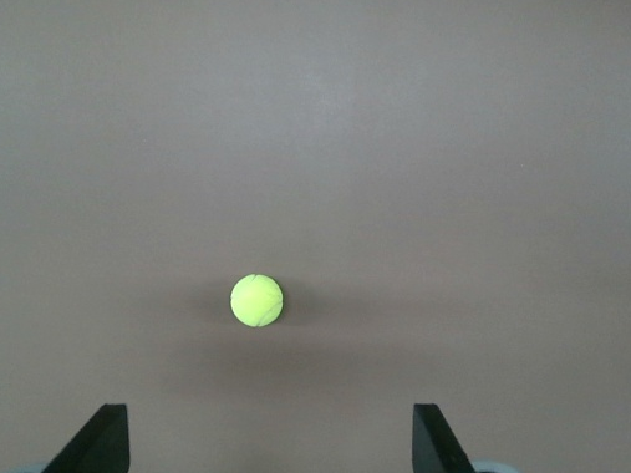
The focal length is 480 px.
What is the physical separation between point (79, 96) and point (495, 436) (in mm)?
722

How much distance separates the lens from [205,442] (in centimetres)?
67.4

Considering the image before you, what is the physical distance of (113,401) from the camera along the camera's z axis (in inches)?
26.19

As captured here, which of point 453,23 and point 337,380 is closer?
point 453,23

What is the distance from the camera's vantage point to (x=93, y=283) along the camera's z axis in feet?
2.110

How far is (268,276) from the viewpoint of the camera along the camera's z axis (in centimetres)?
64.3

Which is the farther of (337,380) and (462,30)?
(337,380)

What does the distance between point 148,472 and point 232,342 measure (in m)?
0.228

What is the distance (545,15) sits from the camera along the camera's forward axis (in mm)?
600

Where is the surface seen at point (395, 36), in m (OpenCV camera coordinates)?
(0.100, -0.251, 0.603)

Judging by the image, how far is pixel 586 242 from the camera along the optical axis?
2.095 feet

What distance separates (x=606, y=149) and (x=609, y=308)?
20.9cm

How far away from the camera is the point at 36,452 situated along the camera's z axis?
0.675 meters

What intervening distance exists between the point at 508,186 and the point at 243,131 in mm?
350

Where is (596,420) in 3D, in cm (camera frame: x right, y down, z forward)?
(38.6, 25.2, 67.1)

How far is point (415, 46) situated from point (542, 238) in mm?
298

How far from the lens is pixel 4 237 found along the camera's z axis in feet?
2.080

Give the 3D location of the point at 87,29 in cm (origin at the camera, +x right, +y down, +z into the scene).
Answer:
(-29.1, -26.4, 59.9)

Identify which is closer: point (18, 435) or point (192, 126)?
point (192, 126)

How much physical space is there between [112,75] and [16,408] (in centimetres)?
48.2

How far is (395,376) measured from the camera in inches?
26.06
